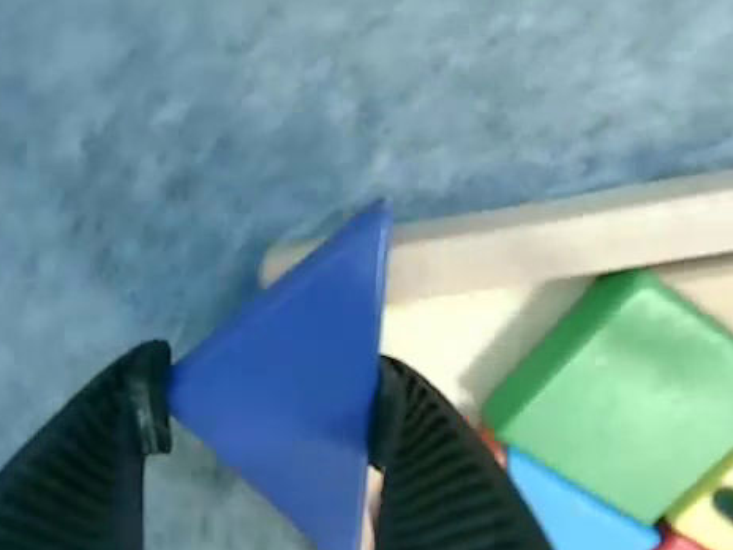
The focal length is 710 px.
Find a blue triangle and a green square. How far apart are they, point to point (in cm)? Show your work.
Blue triangle: at (275, 392), depth: about 11.1 cm
Green square: at (637, 395), depth: about 11.7 cm
Gap in the image plane: about 5.9 cm
Depth gap = 11.7 - 11.1 = 0.6 cm
Straight-line distance = sqrt(gap in the image plane^2 + depth gap^2) = sqrt(5.9^2 + 0.6^2) = 5.9 cm
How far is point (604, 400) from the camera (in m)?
0.118
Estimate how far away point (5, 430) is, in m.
0.136
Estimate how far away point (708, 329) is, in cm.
11.2
